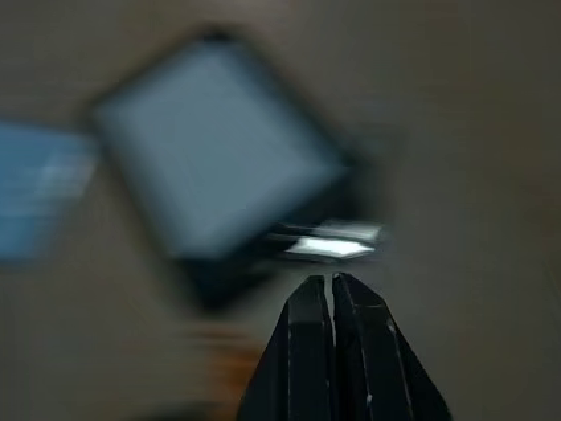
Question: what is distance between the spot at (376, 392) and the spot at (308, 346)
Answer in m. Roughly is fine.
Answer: 0.01 m

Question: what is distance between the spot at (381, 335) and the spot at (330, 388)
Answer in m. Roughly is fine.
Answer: 0.01 m

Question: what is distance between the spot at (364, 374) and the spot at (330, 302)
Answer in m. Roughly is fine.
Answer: 0.07 m

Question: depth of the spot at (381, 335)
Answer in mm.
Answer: 76 mm

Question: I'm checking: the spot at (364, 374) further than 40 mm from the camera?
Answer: yes

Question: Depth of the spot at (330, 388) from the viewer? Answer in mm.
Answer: 71 mm

